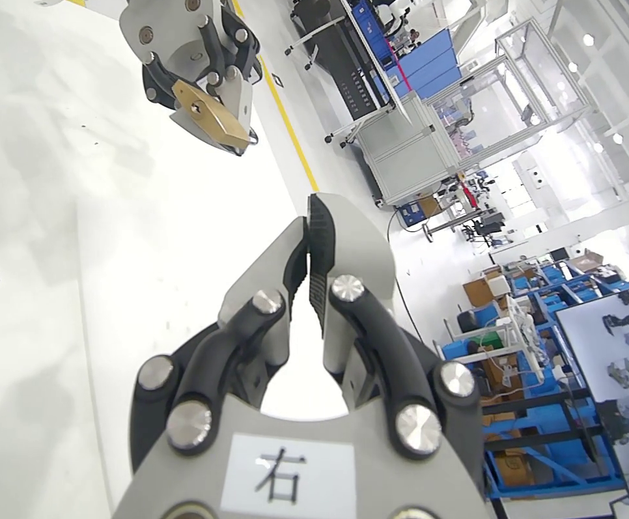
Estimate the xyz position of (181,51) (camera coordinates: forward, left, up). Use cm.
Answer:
(17.5, 8.4, 13.3)

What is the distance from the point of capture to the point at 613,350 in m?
1.74

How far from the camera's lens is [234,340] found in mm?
77

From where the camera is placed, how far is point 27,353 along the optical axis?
228mm

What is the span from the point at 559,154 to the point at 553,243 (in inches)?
64.60

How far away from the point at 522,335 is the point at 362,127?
2.48 m

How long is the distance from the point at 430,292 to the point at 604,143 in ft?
14.93

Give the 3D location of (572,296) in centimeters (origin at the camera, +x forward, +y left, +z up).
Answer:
(409.0, -327.9, -47.2)

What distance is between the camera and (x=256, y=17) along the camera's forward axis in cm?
267.8

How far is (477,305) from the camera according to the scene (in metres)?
5.16

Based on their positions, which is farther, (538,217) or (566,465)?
(538,217)

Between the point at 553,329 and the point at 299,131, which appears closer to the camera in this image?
the point at 299,131

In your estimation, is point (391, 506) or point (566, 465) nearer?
point (391, 506)

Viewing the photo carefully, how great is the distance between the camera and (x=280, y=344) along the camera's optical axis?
0.301 ft

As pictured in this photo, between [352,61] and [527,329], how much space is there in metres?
2.98

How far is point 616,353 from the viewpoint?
1736 mm

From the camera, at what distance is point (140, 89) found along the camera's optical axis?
388mm

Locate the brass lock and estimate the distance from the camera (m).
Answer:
(212, 118), 0.161 m
